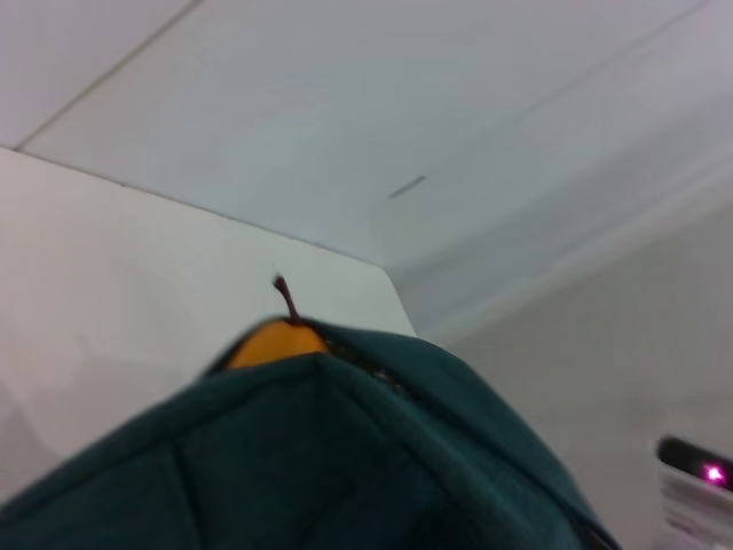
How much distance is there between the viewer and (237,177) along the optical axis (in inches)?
22.38

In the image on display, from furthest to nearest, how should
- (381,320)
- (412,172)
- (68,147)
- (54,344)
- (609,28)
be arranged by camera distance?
(381,320), (412,172), (609,28), (68,147), (54,344)

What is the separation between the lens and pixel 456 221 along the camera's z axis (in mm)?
895

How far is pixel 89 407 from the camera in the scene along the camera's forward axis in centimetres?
38.6

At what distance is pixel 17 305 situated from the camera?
37.7cm

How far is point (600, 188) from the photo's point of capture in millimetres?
1006

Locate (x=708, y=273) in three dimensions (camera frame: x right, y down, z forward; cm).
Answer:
(72.7, -1.0, 146.9)

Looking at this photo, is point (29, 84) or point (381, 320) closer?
point (29, 84)

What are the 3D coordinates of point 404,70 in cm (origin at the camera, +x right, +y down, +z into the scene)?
(3.4, -15.5, 52.1)

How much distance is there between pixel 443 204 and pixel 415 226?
0.05 meters

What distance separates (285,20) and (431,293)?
0.80m

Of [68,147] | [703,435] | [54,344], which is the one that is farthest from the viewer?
[703,435]

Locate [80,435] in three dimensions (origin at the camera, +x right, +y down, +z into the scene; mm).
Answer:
(-147, 83, 371)

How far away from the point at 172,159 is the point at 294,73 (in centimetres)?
11.2

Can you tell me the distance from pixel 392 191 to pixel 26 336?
1.395ft

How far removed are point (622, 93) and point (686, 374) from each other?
0.94m

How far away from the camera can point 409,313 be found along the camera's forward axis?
125.3cm

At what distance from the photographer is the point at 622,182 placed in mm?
1022

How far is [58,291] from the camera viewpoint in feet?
1.34

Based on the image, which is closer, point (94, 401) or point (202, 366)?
point (94, 401)

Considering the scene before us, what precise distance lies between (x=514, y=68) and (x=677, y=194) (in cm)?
75.1

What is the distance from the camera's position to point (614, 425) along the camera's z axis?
4.931 feet
